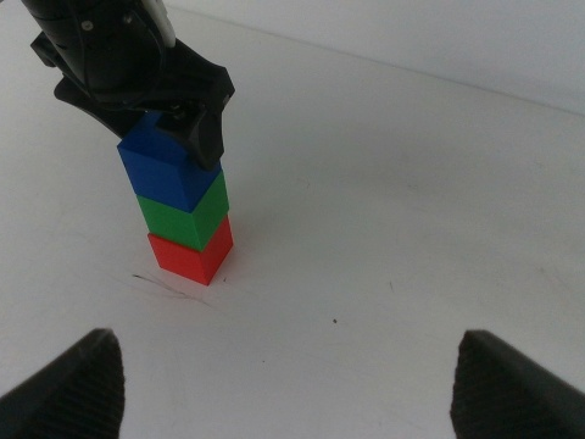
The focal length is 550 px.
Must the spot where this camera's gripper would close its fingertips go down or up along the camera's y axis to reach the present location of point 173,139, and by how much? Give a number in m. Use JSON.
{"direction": "up", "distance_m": 0.082}

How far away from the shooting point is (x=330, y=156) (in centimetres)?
57.2

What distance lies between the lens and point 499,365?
102 mm

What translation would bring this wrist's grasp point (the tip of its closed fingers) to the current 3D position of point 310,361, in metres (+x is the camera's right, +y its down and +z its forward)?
(0.014, 0.081, 0.320)

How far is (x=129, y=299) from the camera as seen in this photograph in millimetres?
476

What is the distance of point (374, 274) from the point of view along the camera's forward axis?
1.595 feet

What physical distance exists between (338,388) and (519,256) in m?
0.20

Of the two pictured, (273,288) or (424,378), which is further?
(273,288)

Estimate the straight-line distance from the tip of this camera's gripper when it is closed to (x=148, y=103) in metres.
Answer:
0.25

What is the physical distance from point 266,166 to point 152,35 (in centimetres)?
27.5

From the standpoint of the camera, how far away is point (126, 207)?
0.54m

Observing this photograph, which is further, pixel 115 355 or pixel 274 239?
pixel 274 239

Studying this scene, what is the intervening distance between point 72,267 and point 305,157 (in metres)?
0.25

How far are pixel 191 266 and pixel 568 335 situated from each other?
30.6 centimetres

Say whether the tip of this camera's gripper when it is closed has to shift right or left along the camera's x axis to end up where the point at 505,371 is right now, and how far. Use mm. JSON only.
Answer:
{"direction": "right", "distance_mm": 38}

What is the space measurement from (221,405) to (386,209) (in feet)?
0.78

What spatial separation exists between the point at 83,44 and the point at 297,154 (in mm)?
318

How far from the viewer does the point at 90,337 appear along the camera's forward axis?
105 millimetres

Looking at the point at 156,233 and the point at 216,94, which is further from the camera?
the point at 156,233

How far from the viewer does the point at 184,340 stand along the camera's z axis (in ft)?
1.48

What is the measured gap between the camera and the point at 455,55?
2.049 feet

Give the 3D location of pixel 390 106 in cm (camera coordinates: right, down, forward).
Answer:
(10.7, -12.4, 61.4)

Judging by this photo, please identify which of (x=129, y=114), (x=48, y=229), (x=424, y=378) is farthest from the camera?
(x=48, y=229)

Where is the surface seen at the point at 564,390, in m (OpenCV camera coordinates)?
(0.044, 0.028, 0.093)

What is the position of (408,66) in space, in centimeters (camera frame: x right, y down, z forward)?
(13.6, -18.0, 65.8)

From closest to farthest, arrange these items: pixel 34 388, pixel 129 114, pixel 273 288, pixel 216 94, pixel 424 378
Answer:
pixel 34 388, pixel 216 94, pixel 129 114, pixel 424 378, pixel 273 288

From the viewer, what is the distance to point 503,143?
1.907 ft
